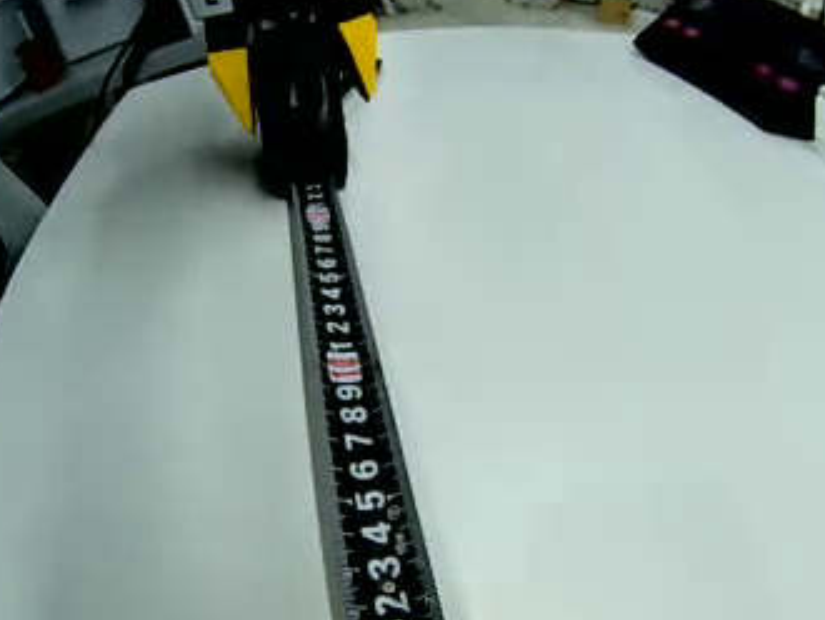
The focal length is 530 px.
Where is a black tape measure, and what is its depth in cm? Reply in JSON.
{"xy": [378, 561], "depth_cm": 13.1}
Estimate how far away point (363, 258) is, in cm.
22.2
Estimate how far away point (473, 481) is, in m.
0.153
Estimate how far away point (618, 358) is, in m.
0.181
